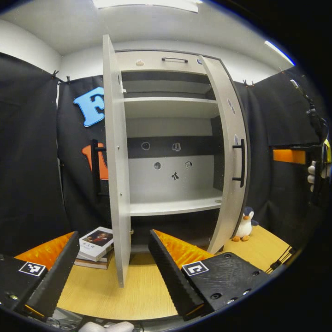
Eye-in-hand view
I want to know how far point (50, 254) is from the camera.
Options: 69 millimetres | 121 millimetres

69 millimetres

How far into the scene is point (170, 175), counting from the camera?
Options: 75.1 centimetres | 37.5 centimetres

75.1 centimetres

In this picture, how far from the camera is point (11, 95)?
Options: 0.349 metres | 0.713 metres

0.349 metres

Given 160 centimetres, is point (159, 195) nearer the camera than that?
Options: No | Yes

Yes

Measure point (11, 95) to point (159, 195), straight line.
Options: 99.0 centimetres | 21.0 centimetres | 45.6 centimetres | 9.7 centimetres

99.0 centimetres

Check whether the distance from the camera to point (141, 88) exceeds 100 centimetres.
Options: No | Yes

No

